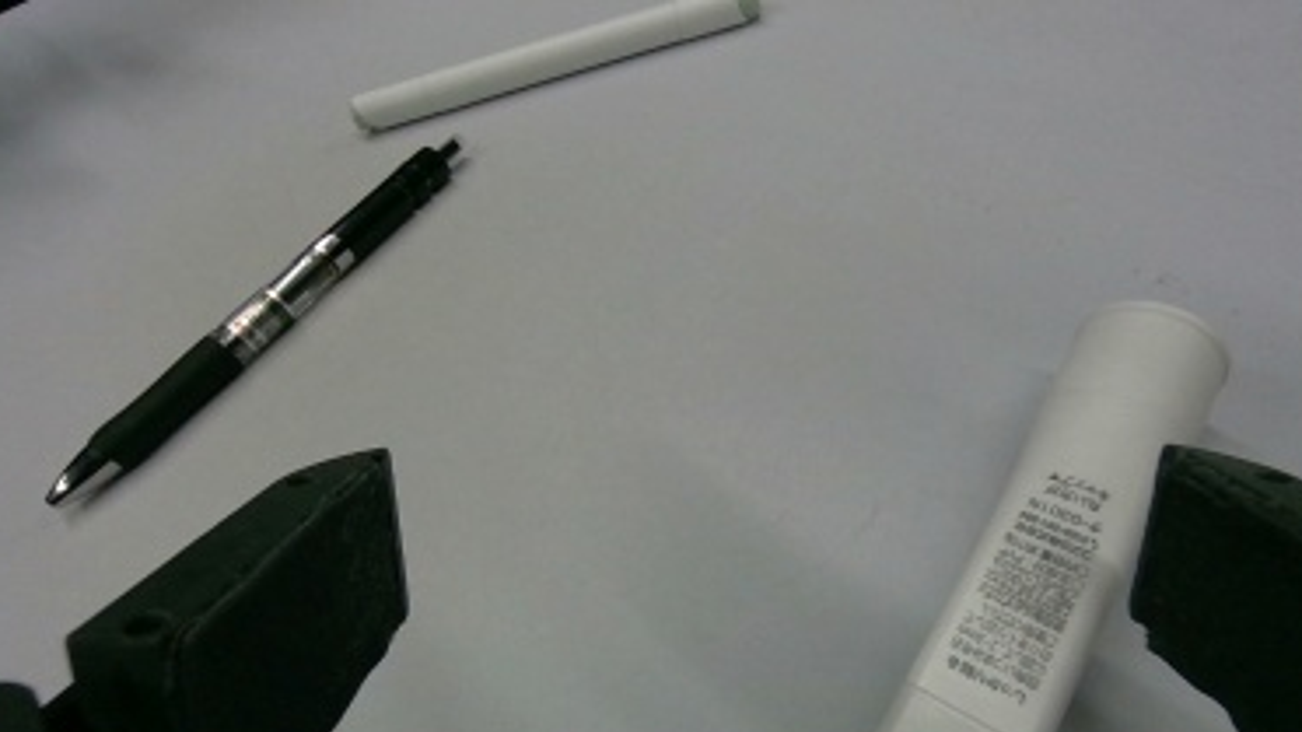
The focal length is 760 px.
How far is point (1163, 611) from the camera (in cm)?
8.2
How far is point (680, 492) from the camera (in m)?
0.152
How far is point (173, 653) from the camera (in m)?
0.056
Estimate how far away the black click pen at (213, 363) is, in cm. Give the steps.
Actual size ~ 14.5 cm
Opposite edges: (54, 502), (461, 148)
Apparent size = sqrt((461 - 54)**2 + (502 - 148)**2) = 539 px
Depth = focal length * actual size / apparent size = 760 * 14.5 / 539 = 20.4 cm
